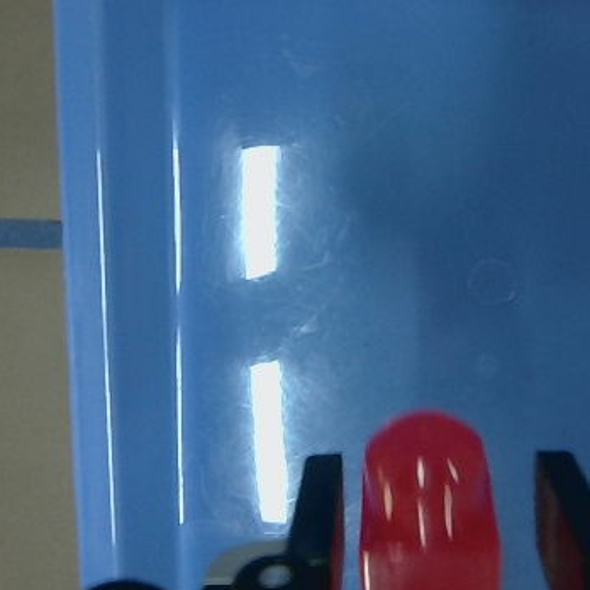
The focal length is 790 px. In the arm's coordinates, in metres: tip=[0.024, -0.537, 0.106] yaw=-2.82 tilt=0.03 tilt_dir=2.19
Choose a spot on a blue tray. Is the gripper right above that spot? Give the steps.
Blue tray: pixel (499, 121)
Going straight down, the gripper lands at: (432, 457)
Gap right in the image: about 0.029 m
Gap up in the image: about 0.075 m
Image right, in the arm's axes = (cos(yaw), sin(yaw)) = (cos(-2.82), sin(-2.82)) = (-0.949, -0.316)
Image up, in the arm's axes = (-sin(yaw), cos(yaw)) = (0.316, -0.949)
Move = gap right * image right + gap up * image up = 0.029 * (-0.949, -0.316) + 0.075 * (0.316, -0.949) = (-0.004, -0.080) m
Target = tip + move = (0.024, -0.537) + (-0.004, -0.080) = (0.020, -0.617) m
Distance to move = sqrt((-0.004)^2 + (-0.080)^2) = 0.080 m
Lined up (within 0.02 m)? 0.080 >= 0.02, so no
